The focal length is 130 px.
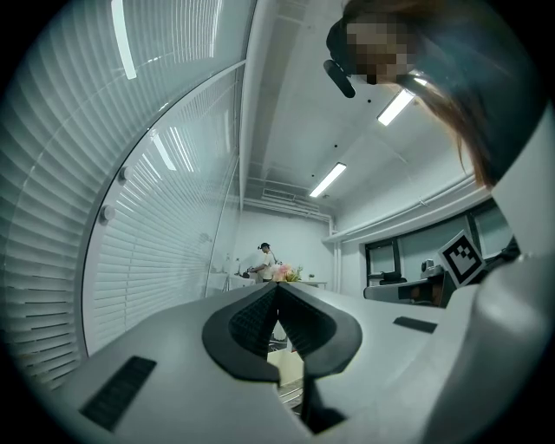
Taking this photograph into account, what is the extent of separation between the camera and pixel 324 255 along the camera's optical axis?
396.6cm

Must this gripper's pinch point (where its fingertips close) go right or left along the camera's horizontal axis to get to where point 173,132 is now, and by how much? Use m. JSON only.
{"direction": "left", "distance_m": 0.360}

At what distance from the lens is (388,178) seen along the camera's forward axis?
2.460m

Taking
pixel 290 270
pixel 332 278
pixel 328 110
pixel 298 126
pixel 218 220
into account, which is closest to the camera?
pixel 290 270

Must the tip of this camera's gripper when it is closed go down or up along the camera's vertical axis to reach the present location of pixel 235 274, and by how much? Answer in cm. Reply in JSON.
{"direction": "down", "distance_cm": 137.5}

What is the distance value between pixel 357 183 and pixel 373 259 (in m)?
2.122

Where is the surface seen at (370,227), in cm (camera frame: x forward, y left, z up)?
(277.5, -226.3, -16.7)

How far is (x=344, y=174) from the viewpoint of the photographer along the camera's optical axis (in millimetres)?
3018

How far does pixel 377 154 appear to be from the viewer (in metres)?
2.298

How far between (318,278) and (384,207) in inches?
104.68

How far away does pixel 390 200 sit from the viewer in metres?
2.374

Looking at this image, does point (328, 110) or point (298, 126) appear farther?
point (298, 126)

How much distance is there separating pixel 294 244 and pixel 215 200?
3.141 metres

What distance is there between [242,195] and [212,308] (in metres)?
3.027

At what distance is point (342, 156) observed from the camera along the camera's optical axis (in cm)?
257.1

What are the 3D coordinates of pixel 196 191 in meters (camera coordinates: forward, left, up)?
(0.656, 0.449, 0.165)

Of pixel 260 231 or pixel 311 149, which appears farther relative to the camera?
pixel 260 231

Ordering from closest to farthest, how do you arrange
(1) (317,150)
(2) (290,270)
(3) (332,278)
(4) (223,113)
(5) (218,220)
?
(2) (290,270) → (4) (223,113) → (5) (218,220) → (1) (317,150) → (3) (332,278)

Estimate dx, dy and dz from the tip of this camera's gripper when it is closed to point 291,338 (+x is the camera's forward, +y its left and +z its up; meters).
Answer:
(-0.030, -0.003, -0.037)

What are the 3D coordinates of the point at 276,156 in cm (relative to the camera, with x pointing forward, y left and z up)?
(279.4, 1.9, 145.8)

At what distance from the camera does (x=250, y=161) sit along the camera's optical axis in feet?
9.766

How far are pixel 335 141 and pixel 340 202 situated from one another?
2.251 m

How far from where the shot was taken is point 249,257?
3469 mm

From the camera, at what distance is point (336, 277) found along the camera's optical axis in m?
3.574

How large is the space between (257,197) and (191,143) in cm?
328.2

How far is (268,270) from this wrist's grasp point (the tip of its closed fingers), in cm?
339.3
